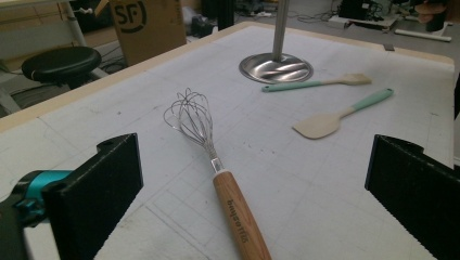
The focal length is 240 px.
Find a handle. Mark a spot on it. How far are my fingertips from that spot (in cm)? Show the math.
Where the fingertips would meet: at (250, 144), depth ≈ 11.4 cm
Handle: at (247, 237), depth ≈ 19.1 cm
Ahead = object depth - fingertip depth = 19.1 - 11.4 = 7.7 cm
Right of the fingertips ≈ 0.5 cm
Down from the fingertips ≈ 8.1 cm
Total distance = √(ahead² + right² + down²) = √(7.7² + 0.5² + 8.1²) = 11.2 cm
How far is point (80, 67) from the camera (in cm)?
102.4
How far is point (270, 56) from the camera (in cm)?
50.4
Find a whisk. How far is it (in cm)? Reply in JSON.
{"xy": [187, 117], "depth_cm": 35.2}
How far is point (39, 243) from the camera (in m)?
0.21
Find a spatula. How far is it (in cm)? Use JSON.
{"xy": [320, 125], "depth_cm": 33.3}
